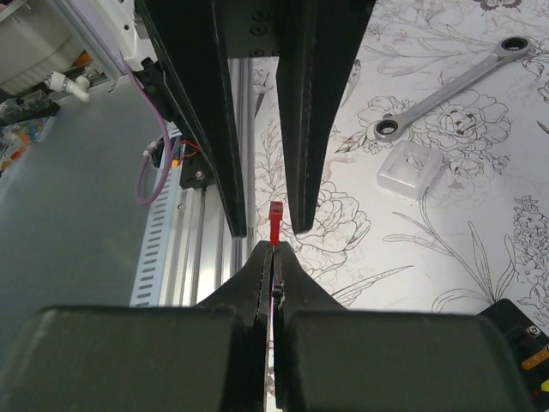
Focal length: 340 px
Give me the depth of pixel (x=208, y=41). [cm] 9 cm
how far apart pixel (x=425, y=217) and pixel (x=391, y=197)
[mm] 43 mm
